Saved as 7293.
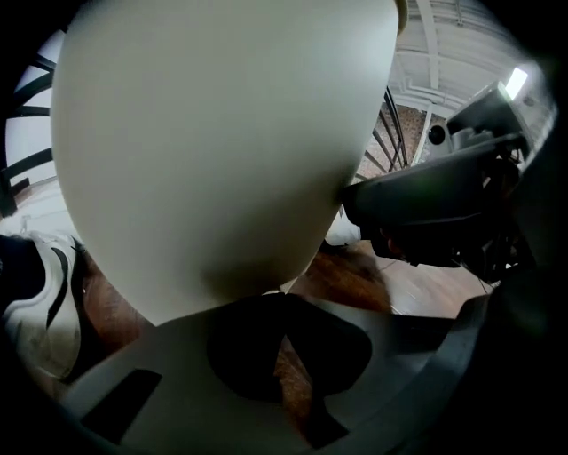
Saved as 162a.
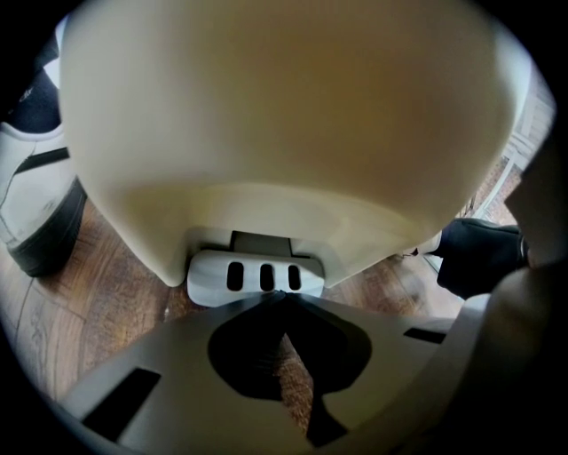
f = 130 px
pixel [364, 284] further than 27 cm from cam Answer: Nope.
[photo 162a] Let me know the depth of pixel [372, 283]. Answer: About 20.0 cm.
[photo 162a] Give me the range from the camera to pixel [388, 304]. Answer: About 17.7 cm.
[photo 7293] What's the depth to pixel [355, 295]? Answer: About 26.0 cm.
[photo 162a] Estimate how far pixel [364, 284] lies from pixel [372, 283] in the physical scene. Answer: About 2.0 cm.
